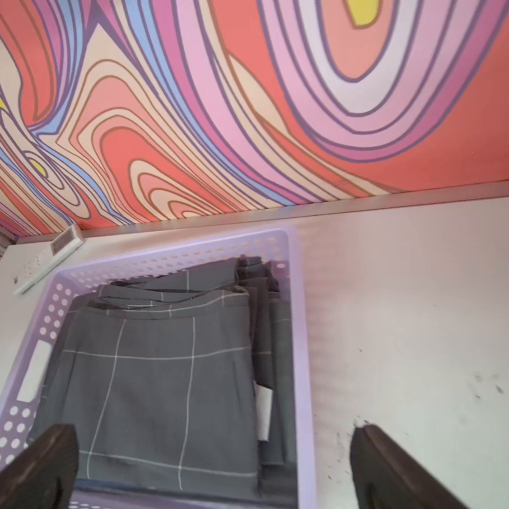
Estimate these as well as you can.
To grasp the pillowcase near <157, 385>, the jaws have to slide left.
The gripper's remaining advance to be level with the pillowcase near <157, 385> is 170 mm.
